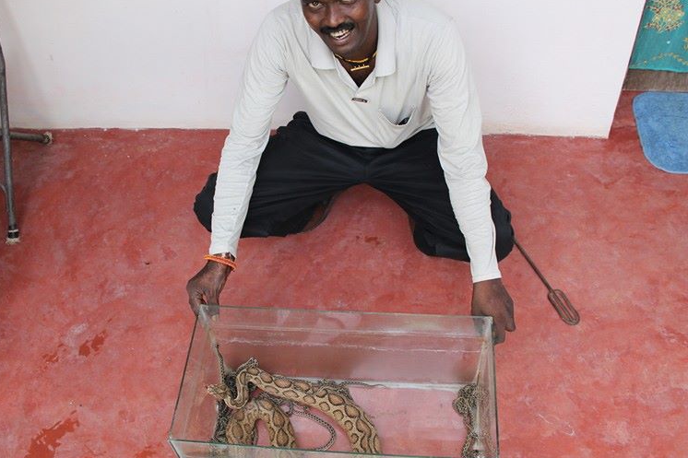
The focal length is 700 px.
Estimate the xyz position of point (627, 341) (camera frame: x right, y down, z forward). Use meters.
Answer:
(0.91, 0.36, 2.25)

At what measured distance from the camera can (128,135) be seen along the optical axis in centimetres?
311

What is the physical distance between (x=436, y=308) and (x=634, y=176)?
103 centimetres

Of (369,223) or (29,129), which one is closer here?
(369,223)

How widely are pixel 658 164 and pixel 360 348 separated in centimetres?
151

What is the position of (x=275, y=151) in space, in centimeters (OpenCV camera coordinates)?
(-24, -27, 239)

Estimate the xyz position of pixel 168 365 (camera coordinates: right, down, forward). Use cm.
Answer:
(-58, 45, 229)

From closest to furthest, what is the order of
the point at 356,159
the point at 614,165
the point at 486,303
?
the point at 486,303, the point at 356,159, the point at 614,165

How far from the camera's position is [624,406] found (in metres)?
2.10

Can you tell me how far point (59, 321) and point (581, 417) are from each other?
175cm

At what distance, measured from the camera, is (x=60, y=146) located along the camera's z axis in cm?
308

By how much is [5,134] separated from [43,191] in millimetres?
324

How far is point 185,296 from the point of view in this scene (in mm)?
2472

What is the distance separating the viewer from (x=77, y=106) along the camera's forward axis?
3.07 m

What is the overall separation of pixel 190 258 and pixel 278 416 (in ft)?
2.59

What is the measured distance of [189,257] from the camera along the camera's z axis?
2.61 metres

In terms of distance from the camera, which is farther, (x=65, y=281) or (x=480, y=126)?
(x=65, y=281)

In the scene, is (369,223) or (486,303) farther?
(369,223)

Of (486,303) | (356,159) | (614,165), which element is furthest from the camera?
(614,165)

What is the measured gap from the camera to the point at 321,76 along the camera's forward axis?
6.84 ft

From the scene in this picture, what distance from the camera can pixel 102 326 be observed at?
2.41m

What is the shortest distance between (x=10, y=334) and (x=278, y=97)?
4.12ft

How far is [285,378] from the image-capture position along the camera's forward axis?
2.14 m
